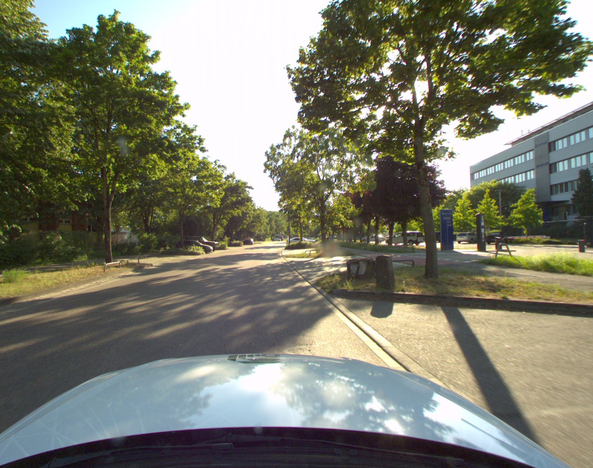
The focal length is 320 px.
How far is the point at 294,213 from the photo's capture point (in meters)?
42.8

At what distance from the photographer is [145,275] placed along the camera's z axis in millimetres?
13038

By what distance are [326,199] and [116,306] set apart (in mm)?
16841

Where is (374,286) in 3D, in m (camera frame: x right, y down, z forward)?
(1.86, 1.29, 8.37)

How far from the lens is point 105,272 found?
497 inches

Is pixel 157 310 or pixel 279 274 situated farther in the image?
pixel 279 274

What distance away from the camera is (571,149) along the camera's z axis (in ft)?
191

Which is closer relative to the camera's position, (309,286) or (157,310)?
(157,310)

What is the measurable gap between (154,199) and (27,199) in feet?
69.0

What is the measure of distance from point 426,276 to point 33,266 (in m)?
19.5

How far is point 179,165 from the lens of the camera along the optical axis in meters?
17.3

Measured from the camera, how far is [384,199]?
34.2 m

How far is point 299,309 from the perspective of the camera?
22.1ft

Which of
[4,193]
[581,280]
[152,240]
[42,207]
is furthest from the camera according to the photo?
[152,240]

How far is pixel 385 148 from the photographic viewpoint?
35.6 ft

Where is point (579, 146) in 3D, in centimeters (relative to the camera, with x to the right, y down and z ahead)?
(4281, -1334, 5669)

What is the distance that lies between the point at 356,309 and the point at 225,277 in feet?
20.8

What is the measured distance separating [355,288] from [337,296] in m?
0.55

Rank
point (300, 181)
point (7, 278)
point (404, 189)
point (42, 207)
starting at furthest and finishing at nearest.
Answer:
point (404, 189) → point (42, 207) → point (300, 181) → point (7, 278)

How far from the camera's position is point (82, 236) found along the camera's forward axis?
23652 mm

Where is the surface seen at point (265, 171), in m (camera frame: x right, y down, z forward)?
(-2.46, -4.62, 23.86)

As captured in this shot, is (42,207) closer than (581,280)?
No

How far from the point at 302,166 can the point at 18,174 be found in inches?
722
